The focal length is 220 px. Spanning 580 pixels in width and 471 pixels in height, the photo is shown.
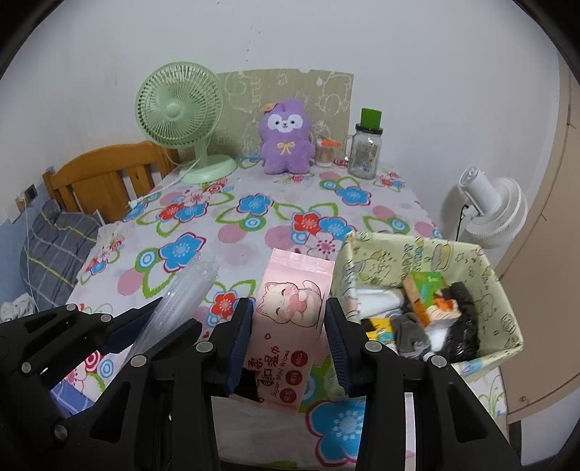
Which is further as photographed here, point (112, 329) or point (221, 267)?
point (221, 267)

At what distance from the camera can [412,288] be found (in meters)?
0.227

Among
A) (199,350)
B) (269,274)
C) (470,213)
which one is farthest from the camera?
(470,213)

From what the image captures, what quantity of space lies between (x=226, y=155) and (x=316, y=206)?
1.198 feet

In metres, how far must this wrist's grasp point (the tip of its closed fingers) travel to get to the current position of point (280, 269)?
0.025

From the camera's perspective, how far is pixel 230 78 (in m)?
0.496

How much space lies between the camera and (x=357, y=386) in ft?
0.209

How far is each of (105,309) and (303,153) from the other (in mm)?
550

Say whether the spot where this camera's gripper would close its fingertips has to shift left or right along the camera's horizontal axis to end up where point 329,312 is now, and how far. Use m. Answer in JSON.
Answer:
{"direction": "right", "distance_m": 0.019}

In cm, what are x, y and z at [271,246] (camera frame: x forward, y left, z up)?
(35.9, 2.7, 0.3)

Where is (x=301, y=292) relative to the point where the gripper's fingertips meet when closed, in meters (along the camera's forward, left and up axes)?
(-0.006, -0.006, 0.012)

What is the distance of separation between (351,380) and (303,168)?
54.8 cm

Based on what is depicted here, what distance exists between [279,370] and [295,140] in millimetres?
536

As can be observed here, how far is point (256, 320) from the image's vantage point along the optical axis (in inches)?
4.60

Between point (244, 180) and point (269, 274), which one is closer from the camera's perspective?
point (269, 274)

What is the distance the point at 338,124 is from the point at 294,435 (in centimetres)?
71.5

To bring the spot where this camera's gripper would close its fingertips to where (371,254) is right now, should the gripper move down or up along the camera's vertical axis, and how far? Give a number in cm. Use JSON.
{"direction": "up", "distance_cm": 3.0}

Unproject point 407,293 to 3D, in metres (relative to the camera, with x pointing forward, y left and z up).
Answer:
(0.236, -0.142, -0.054)

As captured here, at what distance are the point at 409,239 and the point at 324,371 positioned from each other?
0.172 m

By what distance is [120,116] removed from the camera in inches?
20.94

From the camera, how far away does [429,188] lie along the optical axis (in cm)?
69.2

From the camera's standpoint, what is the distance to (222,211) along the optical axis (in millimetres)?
437

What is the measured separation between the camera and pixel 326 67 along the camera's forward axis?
1.534ft

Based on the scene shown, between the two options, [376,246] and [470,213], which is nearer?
[376,246]

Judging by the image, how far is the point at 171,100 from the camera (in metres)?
0.348

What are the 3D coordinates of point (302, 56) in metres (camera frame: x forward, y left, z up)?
(0.449, -0.039, 0.534)

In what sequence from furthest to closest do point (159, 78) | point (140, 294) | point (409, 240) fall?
point (159, 78), point (140, 294), point (409, 240)
